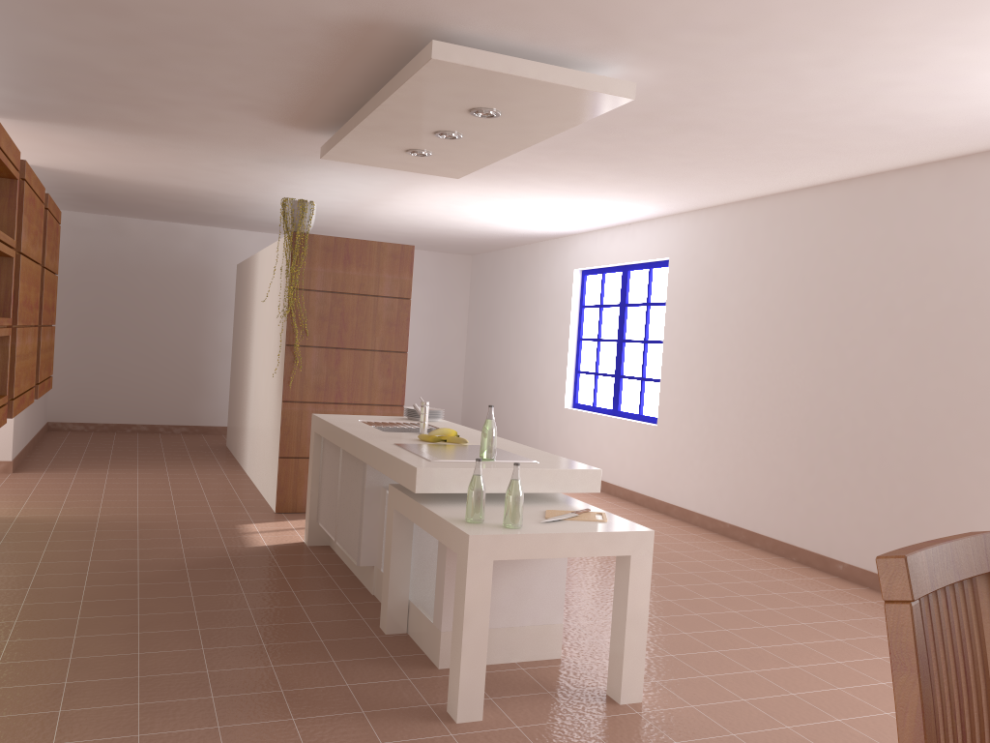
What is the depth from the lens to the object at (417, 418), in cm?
538.7
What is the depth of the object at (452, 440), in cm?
423.0
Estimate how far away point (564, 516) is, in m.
3.304
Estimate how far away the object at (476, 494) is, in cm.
311.6
